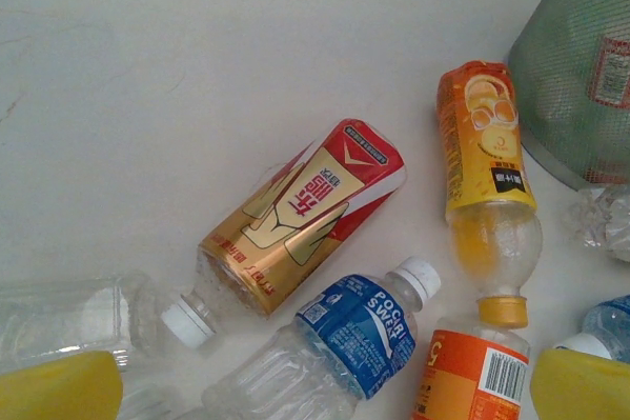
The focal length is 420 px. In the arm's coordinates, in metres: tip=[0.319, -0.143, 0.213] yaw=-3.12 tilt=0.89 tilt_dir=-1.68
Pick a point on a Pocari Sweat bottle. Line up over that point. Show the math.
Pocari Sweat bottle: at (270, 412)
Spot straight below the gripper: (285, 392)
Gap right in the image ≈ -0.008 m
Gap up in the image ≈ -0.009 m
Image right, in the arm's axes = (cos(yaw), sin(yaw)) = (cos(-3.12), sin(-3.12)) = (-1.000, -0.022)
Image up, in the arm's axes = (-sin(yaw), cos(yaw)) = (0.022, -1.000)
Move = gap right × image right + gap up × image up = -0.008 × (-1.000, -0.022) + (-0.009) × (0.022, -1.000) = (0.008, 0.009) m
New position = tip + move = (0.319, -0.143) + (0.008, 0.009) = (0.327, -0.134) m
Length of the move = √(0.008² + 0.009²) = 0.012 m
Lined up to begin with (within 0.02 m)? 0.012 < 0.02, so yes
